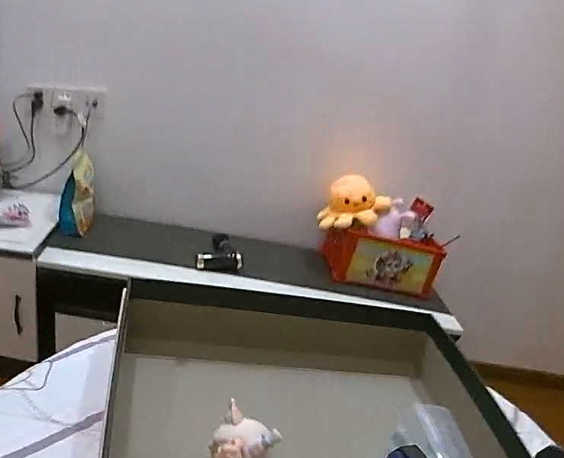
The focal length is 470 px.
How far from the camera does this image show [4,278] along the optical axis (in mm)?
1030

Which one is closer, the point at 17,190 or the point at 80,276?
the point at 80,276

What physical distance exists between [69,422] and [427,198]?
4.685 feet

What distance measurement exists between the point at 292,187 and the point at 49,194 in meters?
0.75

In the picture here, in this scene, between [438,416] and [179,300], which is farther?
[179,300]

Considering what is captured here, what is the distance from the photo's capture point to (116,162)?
4.441 ft

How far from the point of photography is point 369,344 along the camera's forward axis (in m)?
0.42

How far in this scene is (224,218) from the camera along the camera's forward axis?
1461mm

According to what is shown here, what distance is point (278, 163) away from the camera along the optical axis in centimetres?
142.7

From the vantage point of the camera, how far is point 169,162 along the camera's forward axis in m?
1.38

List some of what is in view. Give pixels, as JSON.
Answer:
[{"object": "clear case", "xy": [443, 430]}]

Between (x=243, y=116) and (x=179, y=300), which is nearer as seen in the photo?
(x=179, y=300)

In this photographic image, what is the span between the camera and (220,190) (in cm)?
142.9

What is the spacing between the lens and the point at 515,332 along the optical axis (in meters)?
1.78

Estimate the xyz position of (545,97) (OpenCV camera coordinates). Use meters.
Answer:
(0.948, -0.497, 1.439)

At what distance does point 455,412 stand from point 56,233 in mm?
1152

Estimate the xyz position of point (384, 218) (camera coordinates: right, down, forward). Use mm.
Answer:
(294, -36, 1333)

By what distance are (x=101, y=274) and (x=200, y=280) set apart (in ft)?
0.80
